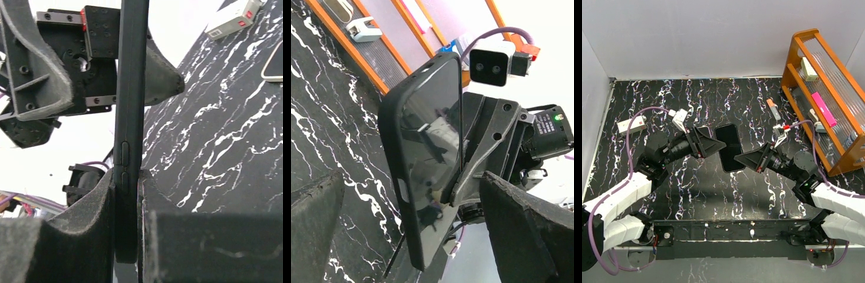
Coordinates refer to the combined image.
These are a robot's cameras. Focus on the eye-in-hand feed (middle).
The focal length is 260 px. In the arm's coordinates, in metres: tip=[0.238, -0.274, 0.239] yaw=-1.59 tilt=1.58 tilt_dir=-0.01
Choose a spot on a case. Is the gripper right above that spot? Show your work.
Case: pixel (392, 130)
Where the gripper would land: (410, 174)
Gap right in the picture: about -0.040 m
Gap up in the picture: about -0.005 m (measured in the arm's xy plane; from this camera angle, the point appears above the landing spot)
Picture right, in the arm's axes = (cos(yaw), sin(yaw)) = (cos(-1.59), sin(-1.59)) = (-0.019, -1.000)
Picture up, in the arm's axes = (-sin(yaw), cos(yaw)) = (1.000, -0.019)
Move = gap right * picture right + gap up * picture up = -0.040 * (-0.019, -1.000) + (-0.005) * (1.000, -0.019) = (-0.004, 0.040) m
Goal = tip + move = (0.238, -0.274) + (-0.004, 0.040) = (0.234, -0.234) m
Distance to move = sqrt((-0.004)^2 + 0.040^2) = 0.040 m
Lined up (within 0.02 m)? 0.040 >= 0.02, so no
